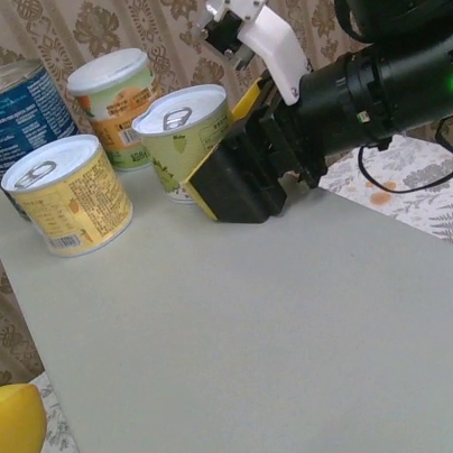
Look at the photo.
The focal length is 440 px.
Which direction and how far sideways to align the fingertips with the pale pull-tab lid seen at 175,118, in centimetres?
Left by 6 centimetres.
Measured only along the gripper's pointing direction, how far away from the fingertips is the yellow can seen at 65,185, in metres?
0.21 metres.
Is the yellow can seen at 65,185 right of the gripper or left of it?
Left.
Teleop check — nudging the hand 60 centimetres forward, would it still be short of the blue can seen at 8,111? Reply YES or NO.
NO.
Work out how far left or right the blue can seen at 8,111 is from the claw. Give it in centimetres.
Left by 19 centimetres.
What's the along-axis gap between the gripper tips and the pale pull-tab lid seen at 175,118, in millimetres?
252 millimetres.
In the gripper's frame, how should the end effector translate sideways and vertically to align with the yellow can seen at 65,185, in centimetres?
Left by 13 centimetres; down by 2 centimetres.
